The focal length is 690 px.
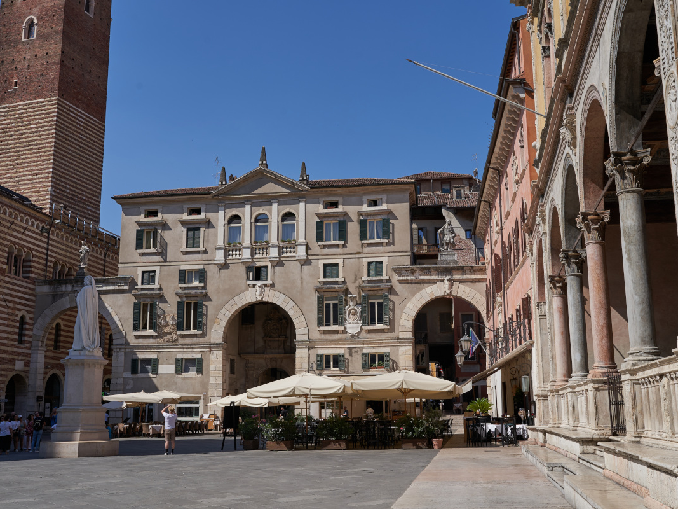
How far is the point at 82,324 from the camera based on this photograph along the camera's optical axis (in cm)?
2073

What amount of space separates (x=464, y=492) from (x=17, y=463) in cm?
1278

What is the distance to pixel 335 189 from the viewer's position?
40383 millimetres

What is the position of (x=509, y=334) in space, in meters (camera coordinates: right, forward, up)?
(6.73, 27.04, -3.14)

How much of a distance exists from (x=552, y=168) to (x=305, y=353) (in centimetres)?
2616

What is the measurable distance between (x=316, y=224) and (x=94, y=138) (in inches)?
866

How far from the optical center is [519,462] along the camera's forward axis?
1502 cm

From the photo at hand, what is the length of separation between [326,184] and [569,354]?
2706cm

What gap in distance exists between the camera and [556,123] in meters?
13.3

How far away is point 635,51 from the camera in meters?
8.22

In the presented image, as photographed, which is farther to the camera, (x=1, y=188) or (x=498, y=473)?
(x=1, y=188)

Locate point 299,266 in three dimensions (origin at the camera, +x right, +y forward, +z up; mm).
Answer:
(-2286, 40102, -721)

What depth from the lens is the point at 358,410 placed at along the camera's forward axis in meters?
39.5

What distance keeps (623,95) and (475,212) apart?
30978 millimetres

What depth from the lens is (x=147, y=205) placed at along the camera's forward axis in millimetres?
42434

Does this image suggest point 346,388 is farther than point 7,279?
No

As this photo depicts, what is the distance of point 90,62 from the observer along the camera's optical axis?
53.2 m

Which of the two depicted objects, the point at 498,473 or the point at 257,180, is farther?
the point at 257,180

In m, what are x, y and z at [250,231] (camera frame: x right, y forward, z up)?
(-5.24, 41.02, 1.38)

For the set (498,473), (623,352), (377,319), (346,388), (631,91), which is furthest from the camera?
(377,319)

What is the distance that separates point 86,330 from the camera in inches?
815

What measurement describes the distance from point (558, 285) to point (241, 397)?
13723 mm

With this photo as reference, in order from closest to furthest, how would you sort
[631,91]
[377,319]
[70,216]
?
[631,91] < [377,319] < [70,216]
